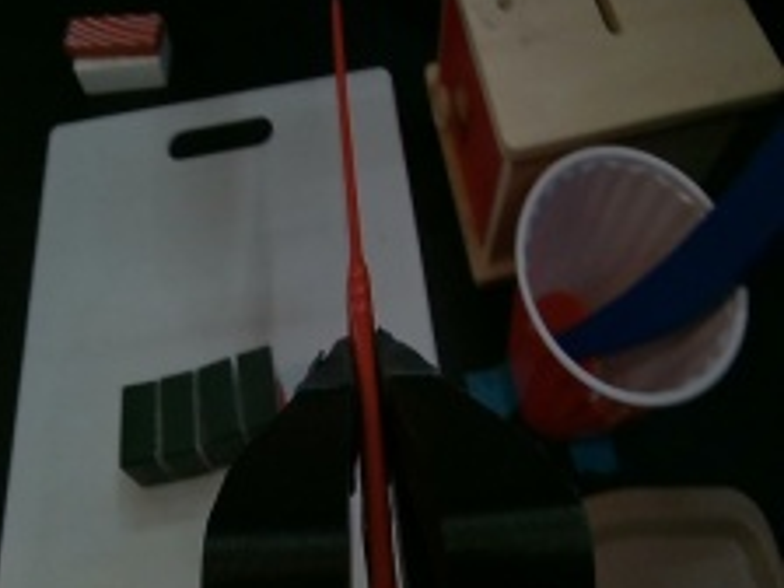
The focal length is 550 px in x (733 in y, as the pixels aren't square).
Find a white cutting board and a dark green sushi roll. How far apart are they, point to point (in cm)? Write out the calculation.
White cutting board: at (138, 278), depth ≈ 40.7 cm
Dark green sushi roll: at (211, 418), depth ≈ 32.3 cm
Offset in the image plane ≈ 9.9 cm
Depth offset = 40.7 − 32.3 = 8.4 cm
Total distance = √(offset in the image plane² + depth offset²) = √(9.9² + 8.4²) = 13.0 cm
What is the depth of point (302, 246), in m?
0.407
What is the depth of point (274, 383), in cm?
33.2
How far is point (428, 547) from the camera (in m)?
0.080
